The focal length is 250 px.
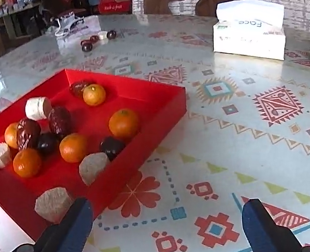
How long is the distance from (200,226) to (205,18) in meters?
0.678

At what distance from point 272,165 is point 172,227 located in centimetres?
11.8

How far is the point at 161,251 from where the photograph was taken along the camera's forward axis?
174mm

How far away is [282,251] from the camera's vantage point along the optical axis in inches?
2.68

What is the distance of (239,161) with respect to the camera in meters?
0.238

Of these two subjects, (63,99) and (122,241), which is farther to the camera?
(63,99)

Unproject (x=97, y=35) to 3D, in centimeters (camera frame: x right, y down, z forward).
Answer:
(-16.0, -25.1, 64.2)

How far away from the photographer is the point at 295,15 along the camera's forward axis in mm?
750

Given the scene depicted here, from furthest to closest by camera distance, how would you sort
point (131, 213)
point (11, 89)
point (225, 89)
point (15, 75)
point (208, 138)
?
point (15, 75), point (11, 89), point (225, 89), point (208, 138), point (131, 213)

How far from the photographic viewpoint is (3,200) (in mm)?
227

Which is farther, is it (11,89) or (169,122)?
(11,89)

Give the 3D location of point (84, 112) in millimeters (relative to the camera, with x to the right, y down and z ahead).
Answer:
(-101, -20, 345)

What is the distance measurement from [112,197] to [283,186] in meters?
0.160

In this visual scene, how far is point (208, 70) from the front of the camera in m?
0.407

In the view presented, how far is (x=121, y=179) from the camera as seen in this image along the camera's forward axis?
0.226 meters

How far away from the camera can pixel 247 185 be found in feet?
0.699

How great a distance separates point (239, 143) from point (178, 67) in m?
0.218

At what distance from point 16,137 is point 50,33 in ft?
2.363

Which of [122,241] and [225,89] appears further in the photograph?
[225,89]

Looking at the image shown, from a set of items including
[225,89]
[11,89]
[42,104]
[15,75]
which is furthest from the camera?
[15,75]

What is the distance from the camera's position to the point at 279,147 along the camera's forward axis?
245mm

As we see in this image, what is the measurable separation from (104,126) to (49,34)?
717 millimetres

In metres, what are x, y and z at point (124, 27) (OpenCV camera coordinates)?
(-0.096, -0.308, 0.724)
